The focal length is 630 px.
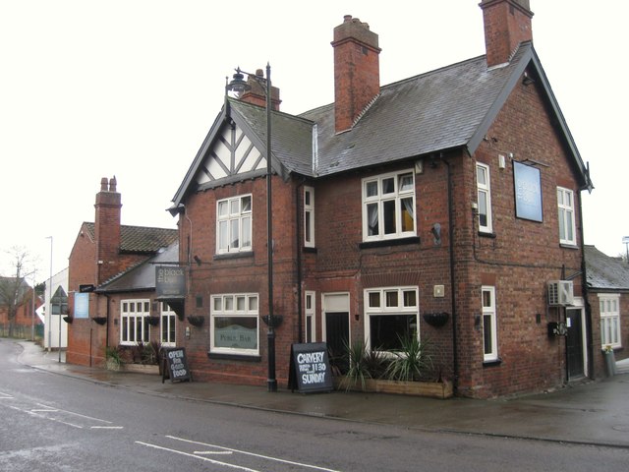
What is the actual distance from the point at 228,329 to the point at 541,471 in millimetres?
13192

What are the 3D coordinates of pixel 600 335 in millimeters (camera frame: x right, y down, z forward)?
(9559, 3328, 20969)

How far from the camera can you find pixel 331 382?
1669 cm

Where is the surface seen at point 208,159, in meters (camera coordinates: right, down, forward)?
(-3.58, -2.58, 21.30)

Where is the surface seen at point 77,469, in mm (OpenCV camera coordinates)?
(-3246, 3192, 8594)

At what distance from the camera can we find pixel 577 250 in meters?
19.9

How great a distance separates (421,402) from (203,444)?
5.86 metres

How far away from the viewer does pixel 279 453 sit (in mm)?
9367

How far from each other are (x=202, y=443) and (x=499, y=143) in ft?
36.5

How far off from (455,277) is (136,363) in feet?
48.5

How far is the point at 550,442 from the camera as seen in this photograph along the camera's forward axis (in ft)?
33.1

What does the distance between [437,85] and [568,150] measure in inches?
187

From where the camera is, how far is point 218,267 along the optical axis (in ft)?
67.2

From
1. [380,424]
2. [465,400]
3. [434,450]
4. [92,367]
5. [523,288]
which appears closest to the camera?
[434,450]

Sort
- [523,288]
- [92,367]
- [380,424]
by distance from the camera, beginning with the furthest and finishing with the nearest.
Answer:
[92,367] > [523,288] > [380,424]

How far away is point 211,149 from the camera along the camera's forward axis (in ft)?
69.4

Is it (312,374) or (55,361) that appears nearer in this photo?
(312,374)

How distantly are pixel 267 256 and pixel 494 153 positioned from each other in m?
6.90

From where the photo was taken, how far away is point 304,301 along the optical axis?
18.1 meters

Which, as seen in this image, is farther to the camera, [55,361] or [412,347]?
[55,361]

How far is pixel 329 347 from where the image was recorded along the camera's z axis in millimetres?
18188

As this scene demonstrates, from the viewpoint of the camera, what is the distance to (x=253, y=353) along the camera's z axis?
19.1 metres

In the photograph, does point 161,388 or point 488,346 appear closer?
point 488,346
